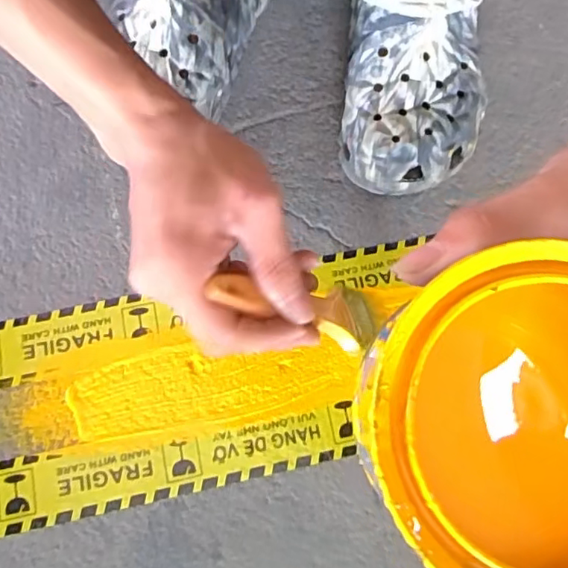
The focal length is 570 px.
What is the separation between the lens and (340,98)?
45.8 centimetres

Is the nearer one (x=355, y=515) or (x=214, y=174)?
(x=214, y=174)

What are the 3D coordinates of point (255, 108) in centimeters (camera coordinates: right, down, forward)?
(-2.3, -14.1, 45.4)

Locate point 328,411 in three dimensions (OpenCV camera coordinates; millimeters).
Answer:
(31, 88, 397)

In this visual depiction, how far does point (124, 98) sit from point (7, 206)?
0.215 meters

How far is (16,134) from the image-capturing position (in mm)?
446

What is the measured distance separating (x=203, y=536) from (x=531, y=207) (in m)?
0.301

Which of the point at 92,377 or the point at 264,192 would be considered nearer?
the point at 264,192

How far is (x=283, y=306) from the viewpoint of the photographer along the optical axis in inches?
10.81

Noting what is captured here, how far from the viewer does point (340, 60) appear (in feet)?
1.530

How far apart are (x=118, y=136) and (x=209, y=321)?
0.337 ft

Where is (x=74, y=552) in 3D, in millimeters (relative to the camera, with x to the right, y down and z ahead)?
(-135, 173, 375)

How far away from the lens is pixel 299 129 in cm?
45.1

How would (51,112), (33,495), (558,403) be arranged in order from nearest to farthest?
(558,403)
(33,495)
(51,112)

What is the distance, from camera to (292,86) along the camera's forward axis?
459 millimetres

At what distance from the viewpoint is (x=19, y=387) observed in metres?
0.399

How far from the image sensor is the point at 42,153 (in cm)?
44.2

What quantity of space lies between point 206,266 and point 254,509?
205 mm

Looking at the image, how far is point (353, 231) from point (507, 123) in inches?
6.30

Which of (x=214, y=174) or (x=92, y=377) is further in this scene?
(x=92, y=377)

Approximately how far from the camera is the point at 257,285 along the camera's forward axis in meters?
0.272

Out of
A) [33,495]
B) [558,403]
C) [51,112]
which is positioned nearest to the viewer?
[558,403]

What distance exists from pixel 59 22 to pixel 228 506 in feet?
0.990
